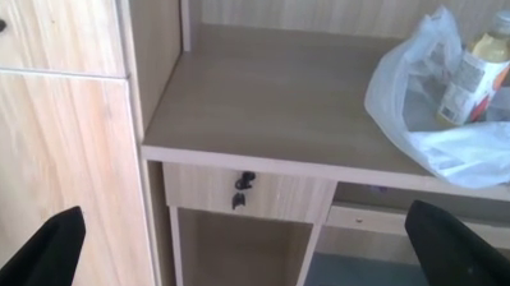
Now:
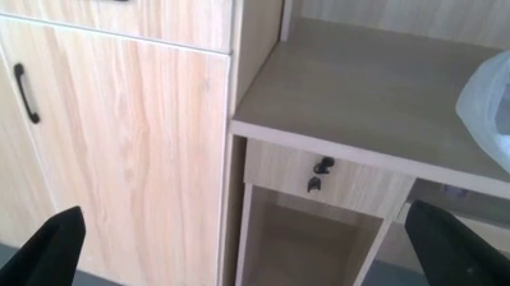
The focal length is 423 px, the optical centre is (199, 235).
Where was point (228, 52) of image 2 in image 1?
[124, 76]
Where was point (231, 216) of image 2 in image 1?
[161, 239]
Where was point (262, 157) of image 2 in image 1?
[181, 179]
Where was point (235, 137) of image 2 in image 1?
[149, 162]
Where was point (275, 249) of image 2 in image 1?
[214, 260]
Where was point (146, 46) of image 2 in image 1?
[33, 78]
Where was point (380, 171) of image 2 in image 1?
[301, 179]
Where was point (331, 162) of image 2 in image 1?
[252, 176]
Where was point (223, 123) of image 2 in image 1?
[133, 149]
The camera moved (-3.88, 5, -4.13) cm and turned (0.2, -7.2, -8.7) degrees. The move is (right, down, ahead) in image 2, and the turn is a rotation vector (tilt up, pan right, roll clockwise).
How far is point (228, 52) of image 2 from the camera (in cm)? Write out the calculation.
Match in image 1: (124, 76)
Lens distortion: small
Without the rotation = (124, 76) rotated by (-0.2, 7.2, 8.7) degrees = (202, 74)
Parallax in x = 202 - 228 = -26 px
Pixels from centre = 202 - 199 = 3 px
Depth = (focal length * move right - pixels from centre * move ahead) / parallax = (423 * (-3.88) - 3 * (-4.13)) / (-26) = (-1641.24 - (-12.39)) / (-26) = -1628.85 / (-26) = 62.6 cm
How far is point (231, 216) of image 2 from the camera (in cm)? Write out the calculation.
Match in image 1: (161, 239)
Lens distortion: small
Without the rotation = (161, 239) rotated by (-0.2, 7.2, 8.7) degrees = (214, 239)
Parallax in y = 239 - 216 = 23 px
Pixels from centre = 239 - 235 = 4 px
Depth = (focal length * move down - pixels from centre * move ahead) / parallax = (423 * 5 - 4 * (-4.13)) / 23 = (2115 - (-16.52)) / 23 = 2131.52 / 23 = 92.7 cm
